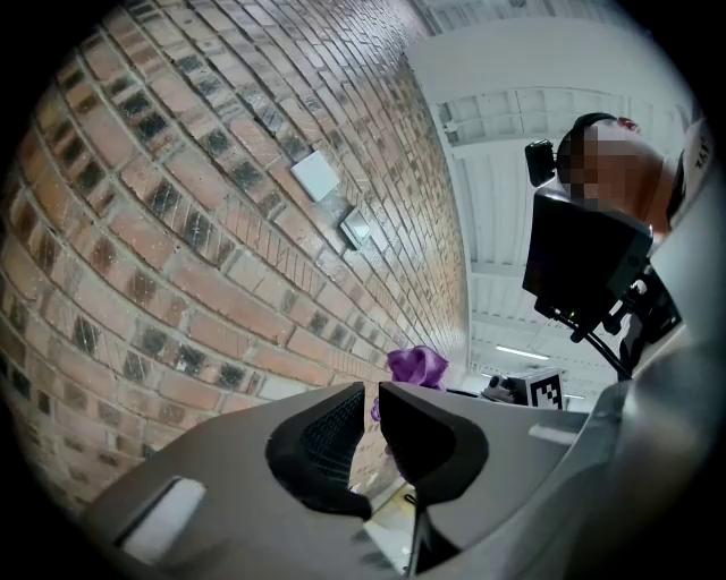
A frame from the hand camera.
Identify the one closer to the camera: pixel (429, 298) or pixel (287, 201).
pixel (287, 201)
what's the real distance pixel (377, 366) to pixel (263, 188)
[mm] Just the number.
636
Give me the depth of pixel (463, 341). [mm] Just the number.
2345
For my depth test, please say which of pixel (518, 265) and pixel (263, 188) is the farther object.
pixel (518, 265)
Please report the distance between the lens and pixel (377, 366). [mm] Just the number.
614
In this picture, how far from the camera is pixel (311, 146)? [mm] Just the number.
303
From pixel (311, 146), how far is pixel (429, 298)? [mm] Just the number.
866
